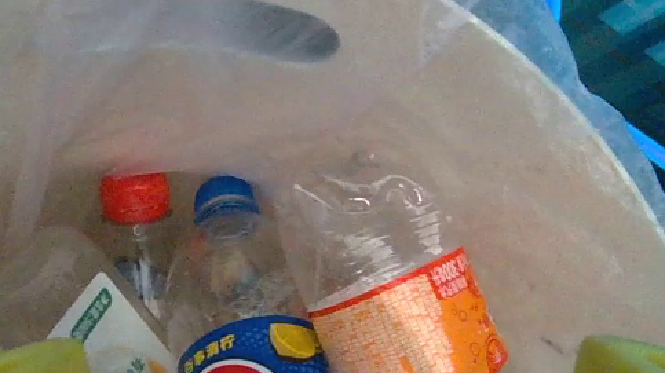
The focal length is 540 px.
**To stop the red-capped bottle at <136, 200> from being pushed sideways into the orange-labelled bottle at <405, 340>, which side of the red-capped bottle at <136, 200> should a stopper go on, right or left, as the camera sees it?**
Right.

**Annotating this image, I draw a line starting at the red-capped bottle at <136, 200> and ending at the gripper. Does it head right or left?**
Right.

